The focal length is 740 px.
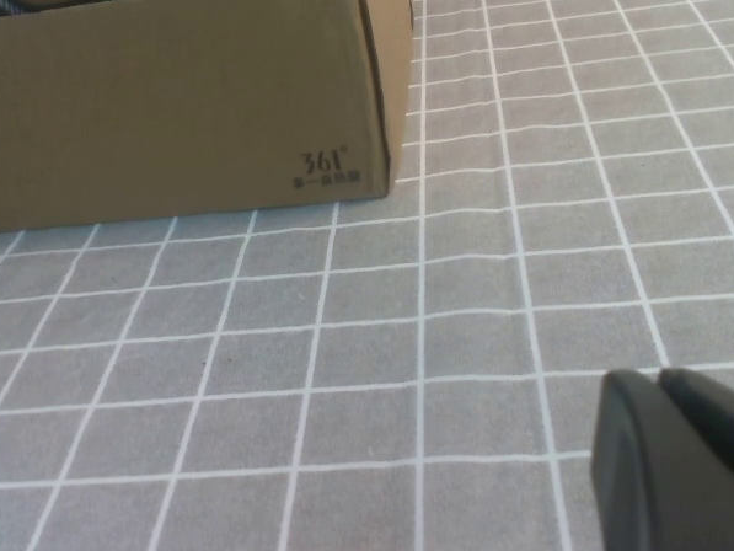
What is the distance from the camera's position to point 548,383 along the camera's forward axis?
0.299 metres

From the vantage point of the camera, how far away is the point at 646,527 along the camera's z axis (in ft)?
0.233

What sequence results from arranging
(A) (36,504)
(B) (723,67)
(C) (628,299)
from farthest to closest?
(B) (723,67)
(C) (628,299)
(A) (36,504)

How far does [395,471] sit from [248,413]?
70 millimetres

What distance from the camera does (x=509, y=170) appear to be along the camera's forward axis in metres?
0.423

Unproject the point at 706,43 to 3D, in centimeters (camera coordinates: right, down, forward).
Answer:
(22.9, -15.7, 50.6)

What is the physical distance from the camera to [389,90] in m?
0.416

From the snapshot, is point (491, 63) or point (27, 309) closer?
point (27, 309)

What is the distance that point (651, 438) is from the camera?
0.092m

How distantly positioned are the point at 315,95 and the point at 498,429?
189 mm

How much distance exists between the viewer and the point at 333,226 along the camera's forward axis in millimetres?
403

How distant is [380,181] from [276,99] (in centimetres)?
7.4

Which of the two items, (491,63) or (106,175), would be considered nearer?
(106,175)

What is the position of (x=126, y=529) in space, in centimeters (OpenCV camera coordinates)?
(-8.9, 9.4, 27.5)

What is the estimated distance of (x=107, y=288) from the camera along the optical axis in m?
0.391

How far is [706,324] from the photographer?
312 mm

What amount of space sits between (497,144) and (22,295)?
0.922 feet

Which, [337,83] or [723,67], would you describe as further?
[723,67]

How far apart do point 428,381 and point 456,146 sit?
19.0 centimetres

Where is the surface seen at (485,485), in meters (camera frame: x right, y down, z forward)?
(0.043, 0.076, 0.267)

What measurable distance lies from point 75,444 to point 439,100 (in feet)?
1.040

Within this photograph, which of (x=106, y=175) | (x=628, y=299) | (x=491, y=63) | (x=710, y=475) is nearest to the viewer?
(x=710, y=475)

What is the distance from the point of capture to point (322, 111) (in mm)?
377
